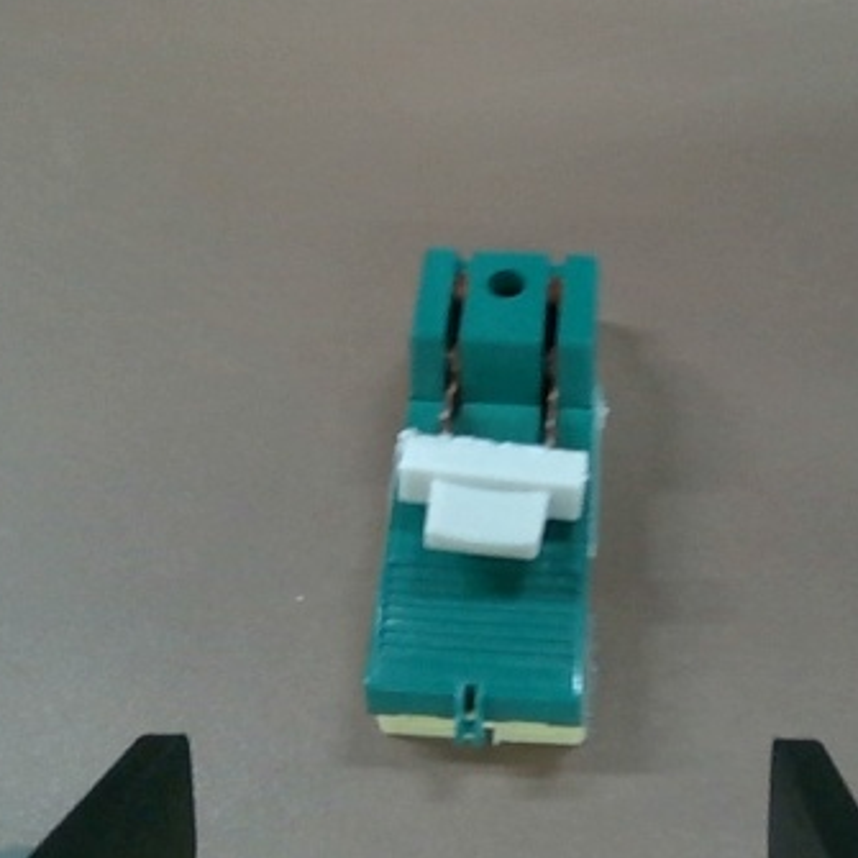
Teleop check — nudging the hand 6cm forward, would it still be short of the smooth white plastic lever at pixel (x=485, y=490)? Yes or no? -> No.
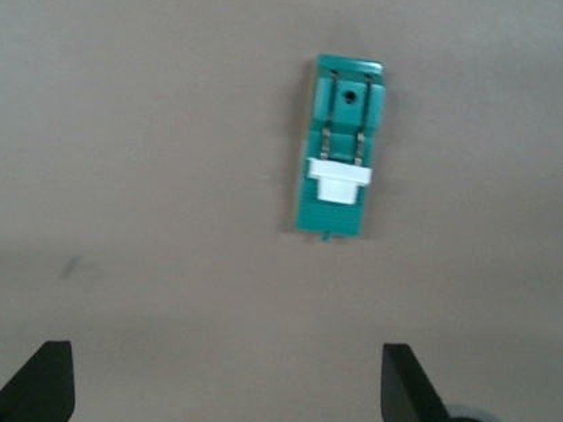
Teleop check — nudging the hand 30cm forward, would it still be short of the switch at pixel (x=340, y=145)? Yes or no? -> No.
